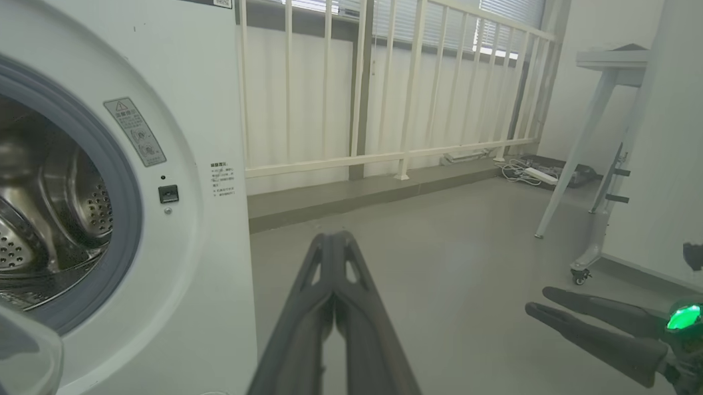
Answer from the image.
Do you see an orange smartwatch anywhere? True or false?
false

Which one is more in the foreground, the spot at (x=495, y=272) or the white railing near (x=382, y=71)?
spot at (x=495, y=272)

